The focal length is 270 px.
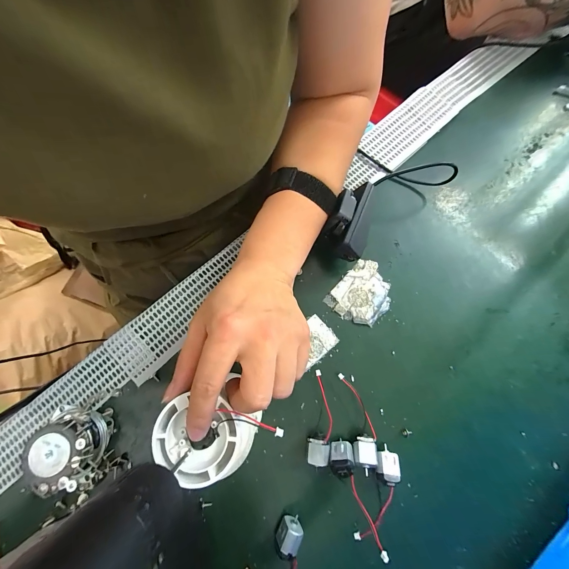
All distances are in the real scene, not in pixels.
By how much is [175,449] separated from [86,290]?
0.846 m

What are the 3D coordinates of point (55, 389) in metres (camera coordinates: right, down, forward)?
(-0.210, 0.096, 0.245)

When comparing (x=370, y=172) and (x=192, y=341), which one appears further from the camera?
(x=370, y=172)

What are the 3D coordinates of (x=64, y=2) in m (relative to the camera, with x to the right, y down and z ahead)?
(-0.088, -0.113, 0.107)

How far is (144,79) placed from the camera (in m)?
0.131

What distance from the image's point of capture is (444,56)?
0.496m

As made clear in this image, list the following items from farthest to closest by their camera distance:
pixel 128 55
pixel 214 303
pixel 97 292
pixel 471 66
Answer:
pixel 97 292, pixel 471 66, pixel 214 303, pixel 128 55

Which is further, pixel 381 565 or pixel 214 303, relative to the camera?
pixel 381 565

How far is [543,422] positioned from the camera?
24.1 centimetres

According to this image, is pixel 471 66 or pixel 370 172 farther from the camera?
pixel 471 66

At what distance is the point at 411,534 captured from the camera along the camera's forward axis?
221 millimetres

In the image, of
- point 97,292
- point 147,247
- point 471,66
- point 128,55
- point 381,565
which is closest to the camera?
point 128,55

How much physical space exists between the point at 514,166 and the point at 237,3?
0.351 m

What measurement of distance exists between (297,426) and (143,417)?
0.140 metres

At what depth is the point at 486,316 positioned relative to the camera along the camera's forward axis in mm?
272

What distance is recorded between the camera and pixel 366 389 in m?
0.252

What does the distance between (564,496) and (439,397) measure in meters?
0.113

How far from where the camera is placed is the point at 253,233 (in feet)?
0.728

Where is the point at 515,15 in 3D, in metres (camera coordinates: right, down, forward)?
(0.283, -0.330, 0.328)

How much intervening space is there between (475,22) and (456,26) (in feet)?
0.071

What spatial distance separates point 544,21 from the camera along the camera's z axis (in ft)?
1.083

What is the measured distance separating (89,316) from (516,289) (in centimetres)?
97.3

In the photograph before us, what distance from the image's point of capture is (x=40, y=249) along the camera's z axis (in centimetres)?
77.4
